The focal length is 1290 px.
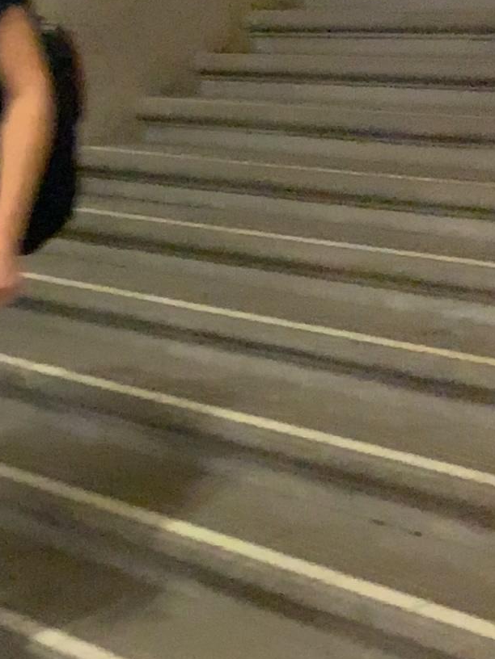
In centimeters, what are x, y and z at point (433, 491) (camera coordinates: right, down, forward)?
(38, 34, 269)

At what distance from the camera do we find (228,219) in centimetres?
380

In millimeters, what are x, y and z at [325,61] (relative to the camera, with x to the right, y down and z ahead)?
(264, -919, 4449)

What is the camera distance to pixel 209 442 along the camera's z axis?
303 centimetres

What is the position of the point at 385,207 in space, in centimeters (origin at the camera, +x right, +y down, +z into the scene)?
(40, -35, 375)

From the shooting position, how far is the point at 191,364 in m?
3.34

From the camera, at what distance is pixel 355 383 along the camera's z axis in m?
3.06

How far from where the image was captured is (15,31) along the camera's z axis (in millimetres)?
2127

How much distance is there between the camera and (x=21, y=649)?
8.57ft

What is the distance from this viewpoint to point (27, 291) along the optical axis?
3.79 metres

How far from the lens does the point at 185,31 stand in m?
4.60

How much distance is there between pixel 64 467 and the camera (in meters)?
3.07
